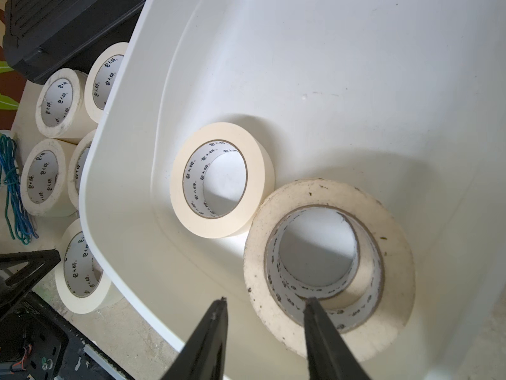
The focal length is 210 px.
Vertical direction of the clean roll located at [223, 131] from the scuffed roll located at [328, 193] in the frame: up
To place the clean roll located at [223, 131] at the scuffed roll located at [328, 193], the robot would have to move it horizontally to the right in the image.
the depth move for the scuffed roll located at [328, 193] to reach the clean roll located at [223, 131], relative to the camera, is farther
